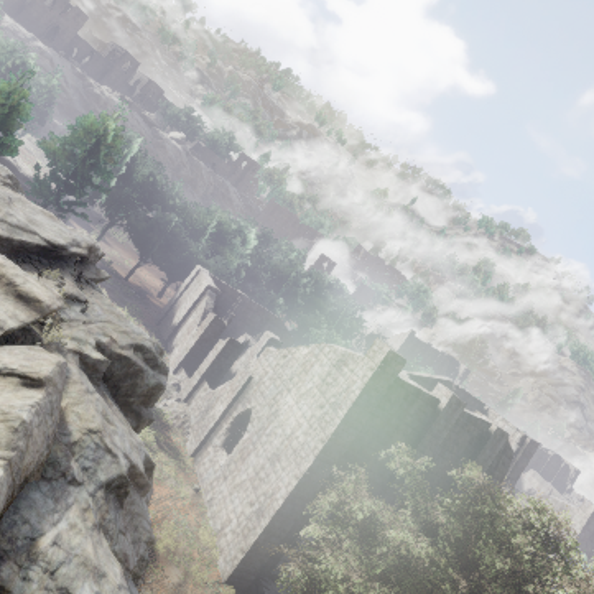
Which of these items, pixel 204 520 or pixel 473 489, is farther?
pixel 204 520

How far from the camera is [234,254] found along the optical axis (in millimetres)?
62984

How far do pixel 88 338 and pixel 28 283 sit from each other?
234 centimetres

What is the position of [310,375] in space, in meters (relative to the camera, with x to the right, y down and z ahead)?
(0.91, 4.10, 29.20)

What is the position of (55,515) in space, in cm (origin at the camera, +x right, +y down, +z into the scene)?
(-259, 235, 655)

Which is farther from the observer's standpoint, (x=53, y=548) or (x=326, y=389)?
(x=326, y=389)

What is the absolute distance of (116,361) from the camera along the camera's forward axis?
1177 cm

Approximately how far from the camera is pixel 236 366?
47.1 m

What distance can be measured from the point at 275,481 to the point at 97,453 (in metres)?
20.0

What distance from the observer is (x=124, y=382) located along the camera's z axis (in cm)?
1220

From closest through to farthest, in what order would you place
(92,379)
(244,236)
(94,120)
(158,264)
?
(92,379) → (94,120) → (158,264) → (244,236)

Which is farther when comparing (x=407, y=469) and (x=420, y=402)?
(x=420, y=402)

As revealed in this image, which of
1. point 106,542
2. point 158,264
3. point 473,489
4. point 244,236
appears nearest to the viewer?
point 106,542

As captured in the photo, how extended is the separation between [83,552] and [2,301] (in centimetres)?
392

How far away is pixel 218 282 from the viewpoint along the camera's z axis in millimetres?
52376

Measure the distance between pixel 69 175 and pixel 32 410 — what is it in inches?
1422

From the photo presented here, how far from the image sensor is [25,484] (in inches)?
254

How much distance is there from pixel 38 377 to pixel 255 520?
21.4 m

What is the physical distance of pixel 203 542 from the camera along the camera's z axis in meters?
27.3

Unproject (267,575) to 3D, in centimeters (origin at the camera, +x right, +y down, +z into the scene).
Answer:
(-113, 1290, 2699)

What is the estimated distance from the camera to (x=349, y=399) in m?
25.3

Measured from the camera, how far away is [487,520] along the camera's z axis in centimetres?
1588

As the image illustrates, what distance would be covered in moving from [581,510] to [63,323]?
159ft
